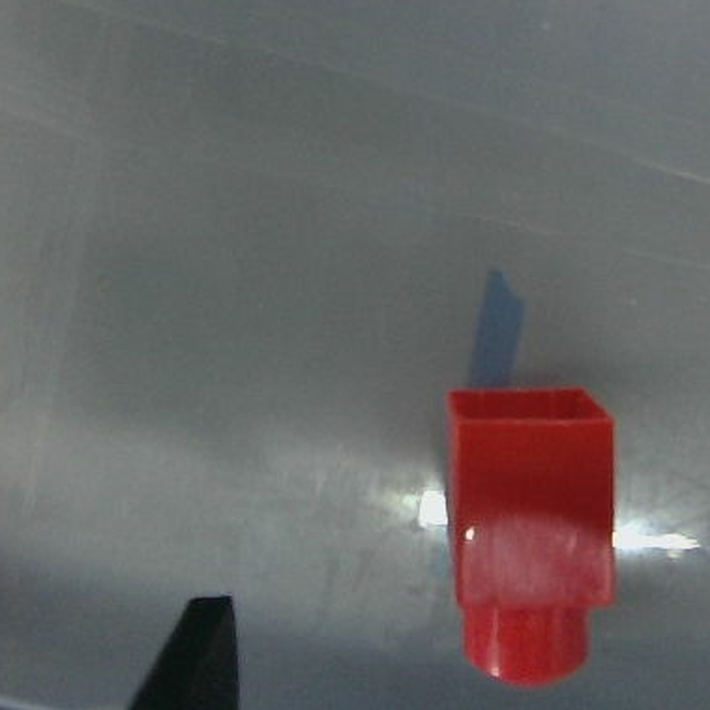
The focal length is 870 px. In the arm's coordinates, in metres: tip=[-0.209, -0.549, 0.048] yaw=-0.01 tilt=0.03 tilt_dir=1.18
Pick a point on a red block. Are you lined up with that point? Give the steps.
Red block: pixel (532, 450)
Where the gripper would land: (496, 591)
Error right in the picture ≈ 0.008 m
Error up in the picture ≈ 0.027 m
Picture right, in the arm's axes = (cos(yaw), sin(yaw)) = (cos(-0.01), sin(-0.01)) = (1.000, -0.010)
Picture up, in the arm's axes = (-sin(yaw), cos(yaw)) = (0.010, 1.000)
Move = error right × picture right + error up × picture up = 0.008 × (1.000, -0.010) + 0.027 × (0.010, 1.000) = (0.008, 0.027) m
New position = tip + move = (-0.209, -0.549) + (0.008, 0.027) = (-0.201, -0.522) m
Length of the move = √(0.008² + 0.027²) = 0.028 m
Lined up (within 0.02 m)? 0.028 ≥ 0.02, so no
